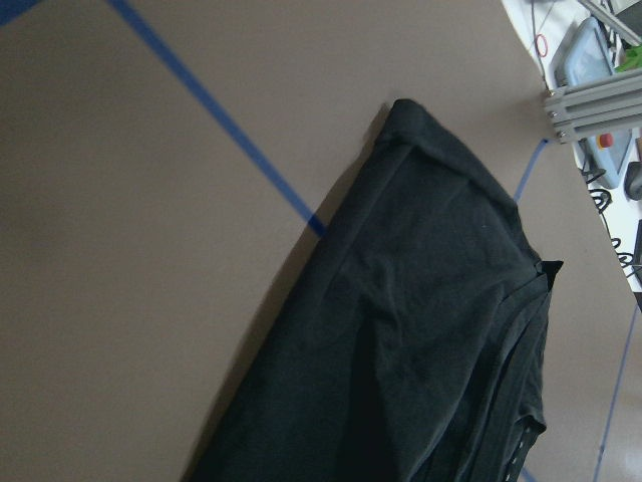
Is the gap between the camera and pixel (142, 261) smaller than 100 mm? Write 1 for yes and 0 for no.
0
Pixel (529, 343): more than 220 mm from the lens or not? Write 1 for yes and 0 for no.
1
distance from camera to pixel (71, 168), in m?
Estimated at 0.239 m.
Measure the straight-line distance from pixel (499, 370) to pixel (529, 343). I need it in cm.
Around 7.2 cm.
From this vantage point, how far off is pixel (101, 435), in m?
Approximately 0.240 m.
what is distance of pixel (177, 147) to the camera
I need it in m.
That's 0.276 m.
